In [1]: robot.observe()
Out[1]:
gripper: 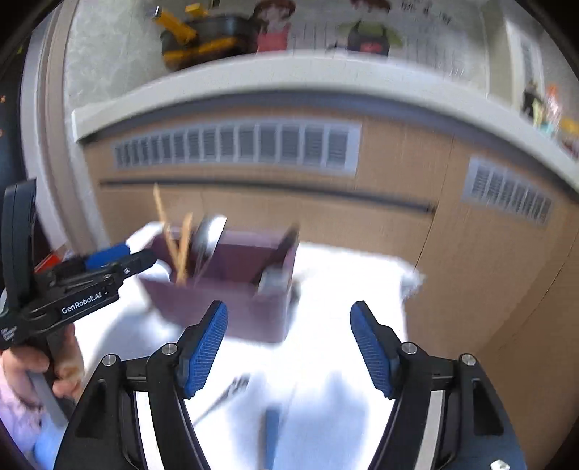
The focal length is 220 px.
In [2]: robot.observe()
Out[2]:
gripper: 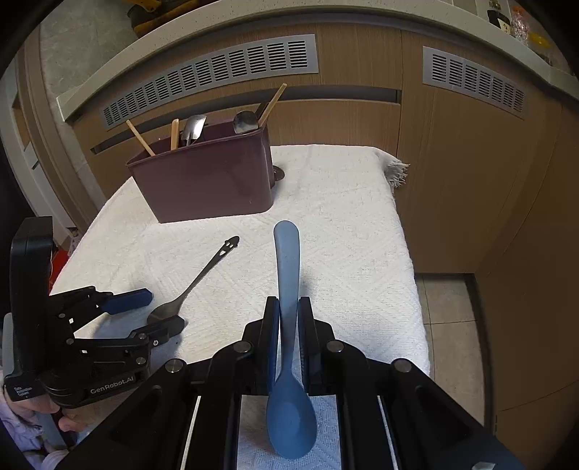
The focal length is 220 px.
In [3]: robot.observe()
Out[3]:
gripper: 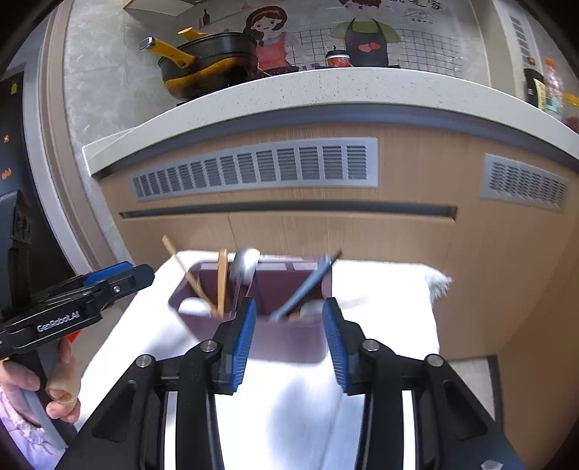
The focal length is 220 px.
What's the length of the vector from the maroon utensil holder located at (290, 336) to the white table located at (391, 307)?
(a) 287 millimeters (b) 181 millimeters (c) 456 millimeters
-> b
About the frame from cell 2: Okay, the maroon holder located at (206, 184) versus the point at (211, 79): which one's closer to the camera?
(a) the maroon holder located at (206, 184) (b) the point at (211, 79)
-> a
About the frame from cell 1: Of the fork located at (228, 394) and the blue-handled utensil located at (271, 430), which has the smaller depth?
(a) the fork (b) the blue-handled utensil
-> b
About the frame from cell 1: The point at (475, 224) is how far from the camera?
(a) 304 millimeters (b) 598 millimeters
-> a
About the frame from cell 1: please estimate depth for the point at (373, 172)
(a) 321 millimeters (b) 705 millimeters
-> a
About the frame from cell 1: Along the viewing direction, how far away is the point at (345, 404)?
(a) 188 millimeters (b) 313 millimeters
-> a
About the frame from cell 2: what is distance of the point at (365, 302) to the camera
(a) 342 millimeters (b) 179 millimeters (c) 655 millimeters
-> b
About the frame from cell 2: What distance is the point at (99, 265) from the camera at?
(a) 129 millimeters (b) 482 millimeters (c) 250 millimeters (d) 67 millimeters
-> c
